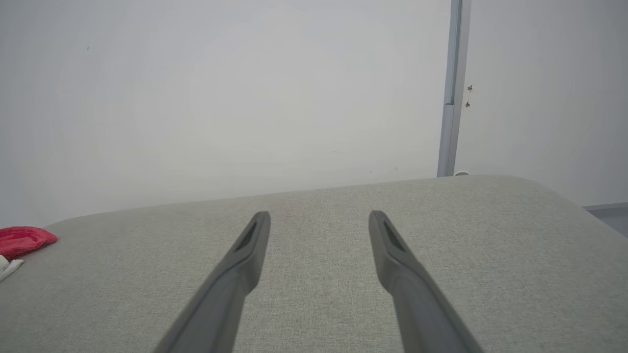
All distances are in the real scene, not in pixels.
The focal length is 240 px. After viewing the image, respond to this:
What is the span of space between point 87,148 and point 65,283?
424 mm

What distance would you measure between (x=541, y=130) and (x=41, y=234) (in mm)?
1114

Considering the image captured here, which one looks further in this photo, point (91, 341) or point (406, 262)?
point (91, 341)

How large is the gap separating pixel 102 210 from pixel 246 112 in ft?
1.758

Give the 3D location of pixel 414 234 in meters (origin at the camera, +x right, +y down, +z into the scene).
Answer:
(0.128, 0.073, 0.304)

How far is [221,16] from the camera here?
18.85 inches

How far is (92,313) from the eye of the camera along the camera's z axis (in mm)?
273

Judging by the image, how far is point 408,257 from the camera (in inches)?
3.06

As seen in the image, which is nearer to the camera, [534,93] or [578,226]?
[578,226]

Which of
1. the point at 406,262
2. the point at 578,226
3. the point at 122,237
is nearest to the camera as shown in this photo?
the point at 406,262

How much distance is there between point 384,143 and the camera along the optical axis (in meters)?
0.582

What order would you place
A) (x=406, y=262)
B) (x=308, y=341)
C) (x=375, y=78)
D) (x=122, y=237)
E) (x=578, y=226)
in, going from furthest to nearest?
(x=375, y=78), (x=122, y=237), (x=578, y=226), (x=308, y=341), (x=406, y=262)

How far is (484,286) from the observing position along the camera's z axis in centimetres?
22.7

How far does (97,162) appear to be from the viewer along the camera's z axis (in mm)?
623

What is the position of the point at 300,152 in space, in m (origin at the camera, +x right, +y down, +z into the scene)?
(-0.029, -0.057, 0.597)

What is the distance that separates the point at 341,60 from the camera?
50.8cm

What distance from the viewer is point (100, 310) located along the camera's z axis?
276mm

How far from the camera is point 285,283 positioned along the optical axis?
26.3 centimetres

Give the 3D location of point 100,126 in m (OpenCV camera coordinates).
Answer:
(-0.525, -0.123, 0.581)

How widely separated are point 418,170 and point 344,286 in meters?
0.448

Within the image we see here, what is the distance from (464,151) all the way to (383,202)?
370 millimetres

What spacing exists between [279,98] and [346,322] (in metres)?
0.460
